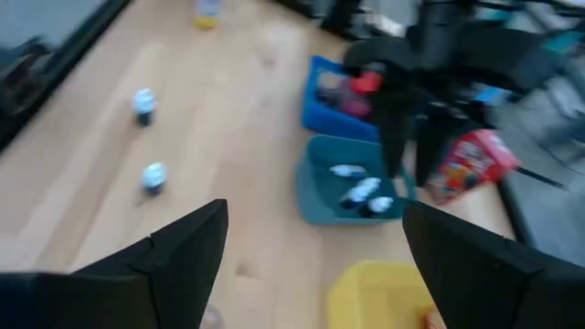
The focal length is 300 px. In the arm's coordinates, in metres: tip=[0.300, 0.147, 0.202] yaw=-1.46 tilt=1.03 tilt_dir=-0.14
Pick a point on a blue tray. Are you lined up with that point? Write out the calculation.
Blue tray: pixel (332, 150)
Going straight down, the gripper lands at: (214, 310)
Offset right in the picture ≈ 0.118 m
Offset up in the picture ≈ 0.194 m
Picture right, in the arm's axes = (cos(yaw), sin(yaw)) = (cos(-1.46), sin(-1.46)) = (0.111, -0.994)
Picture up, in the arm's axes = (-sin(yaw), cos(yaw)) = (0.994, 0.111)
Move = offset right × picture right + offset up × picture up = 0.118 × (0.111, -0.994) + 0.194 × (0.994, 0.111) = (0.206, -0.096) m
Target = tip + move = (0.300, 0.147) + (0.206, -0.096) = (0.506, 0.051) m
Distance to move = √(0.206² + (-0.096)²) = 0.227 m
Lined up (within 0.02 m)? 0.227 ≥ 0.02, so no
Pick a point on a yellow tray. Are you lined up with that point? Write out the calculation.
Yellow tray: pixel (378, 298)
Going straight down, the gripper lands at: (214, 310)
Offset right in the picture ≈ 0.190 m
Offset up in the picture ≈ 0.025 m
Picture right, in the arm's axes = (cos(yaw), sin(yaw)) = (cos(-1.46), sin(-1.46)) = (0.111, -0.994)
Picture up, in the arm's axes = (-sin(yaw), cos(yaw)) = (0.994, 0.111)
Move = offset right × picture right + offset up × picture up = 0.190 × (0.111, -0.994) + 0.025 × (0.994, 0.111) = (0.046, -0.186) m
Target = tip + move = (0.300, 0.147) + (0.046, -0.186) = (0.346, -0.039) m
Distance to move = √(0.046² + (-0.186)²) = 0.192 m
Lined up (within 0.02 m)? 0.192 ≥ 0.02, so no
